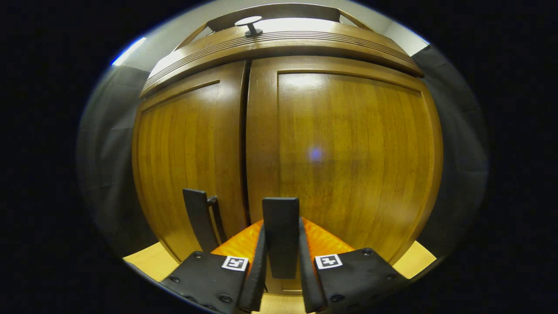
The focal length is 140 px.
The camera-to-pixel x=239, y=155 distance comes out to 160mm.
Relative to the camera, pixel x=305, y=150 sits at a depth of 155mm.
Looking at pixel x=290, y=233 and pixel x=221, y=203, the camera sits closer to pixel x=290, y=233.
